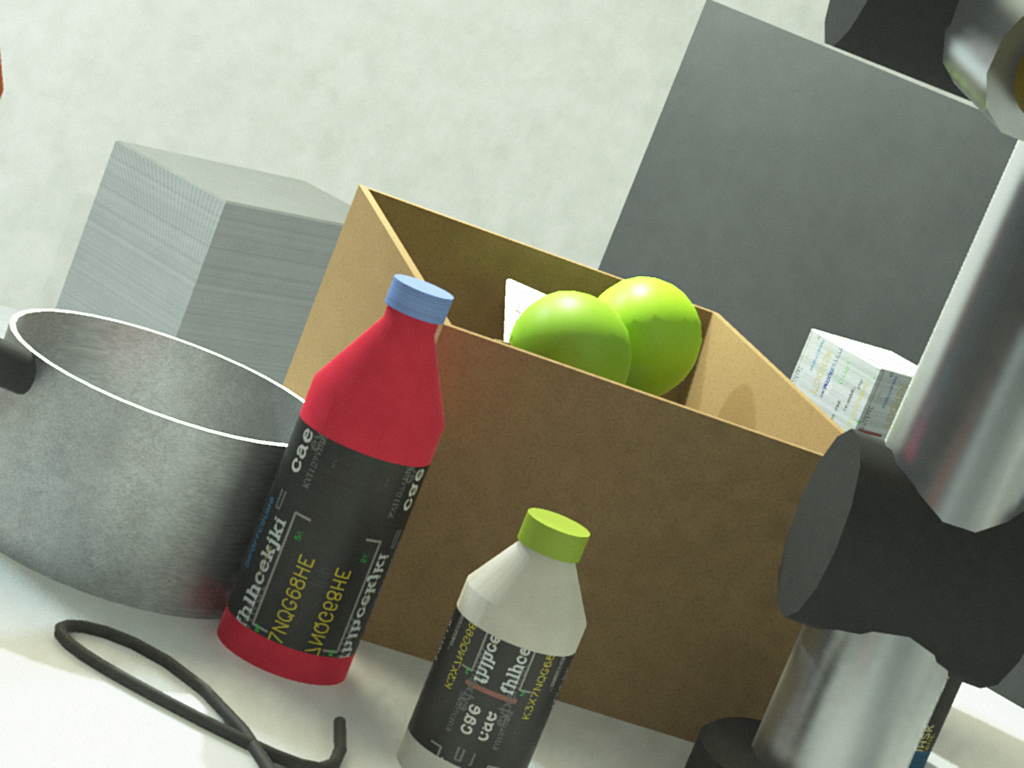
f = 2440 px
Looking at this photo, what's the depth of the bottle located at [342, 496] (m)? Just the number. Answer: 1.14
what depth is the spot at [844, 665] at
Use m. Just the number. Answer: 1.17
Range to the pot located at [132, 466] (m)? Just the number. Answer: 1.15
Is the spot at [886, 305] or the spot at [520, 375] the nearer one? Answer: spot at [520, 375]
